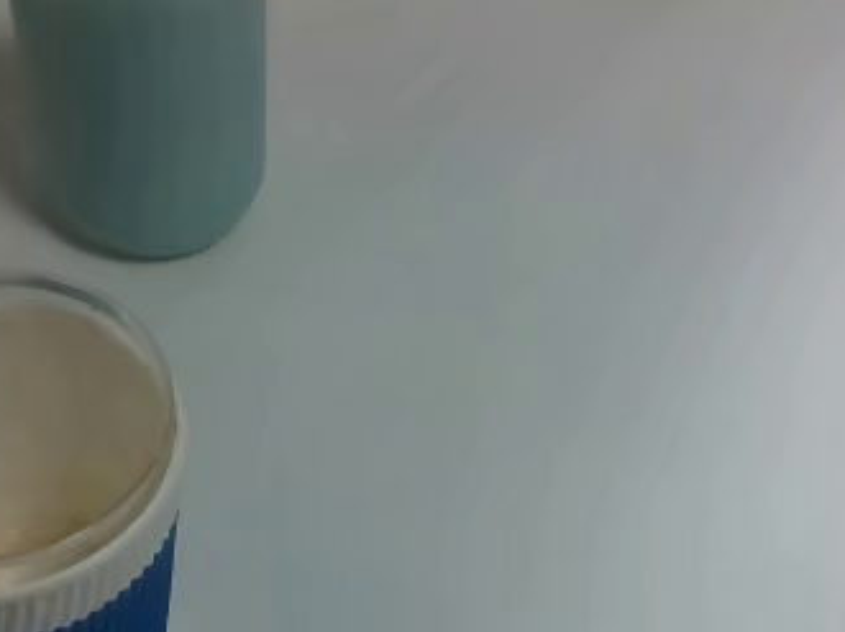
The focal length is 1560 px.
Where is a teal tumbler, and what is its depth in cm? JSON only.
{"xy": [136, 55], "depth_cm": 38.6}
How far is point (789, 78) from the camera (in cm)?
54.0
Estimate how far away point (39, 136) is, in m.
0.43
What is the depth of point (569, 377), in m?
0.45
